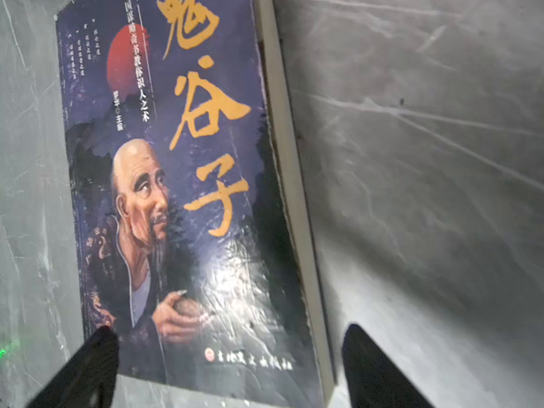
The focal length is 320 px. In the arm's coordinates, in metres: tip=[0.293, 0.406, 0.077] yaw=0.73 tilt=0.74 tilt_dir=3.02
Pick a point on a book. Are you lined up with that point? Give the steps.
Book: at (196, 265)
Spot straight below the gripper: (273, 298)
Error right in the picture ≈ -0.038 m
Error up in the picture ≈ 0.007 m
Picture right, in the arm's axes = (cos(yaw), sin(yaw)) = (cos(0.73), sin(0.73)) = (0.745, 0.667)
Picture up, in the arm's axes = (-sin(yaw), cos(yaw)) = (-0.667, 0.745)
Move = error right * picture right + error up * picture up = -0.038 * (0.745, 0.667) + 0.007 * (-0.667, 0.745) = (-0.033, -0.020) m
Goal = tip + move = (0.293, 0.406) + (-0.033, -0.020) = (0.260, 0.386) m
Length of the move = sqrt((-0.033)^2 + (-0.020)^2) = 0.039 m
Lined up (within 0.02 m)? 0.039 >= 0.02, so no
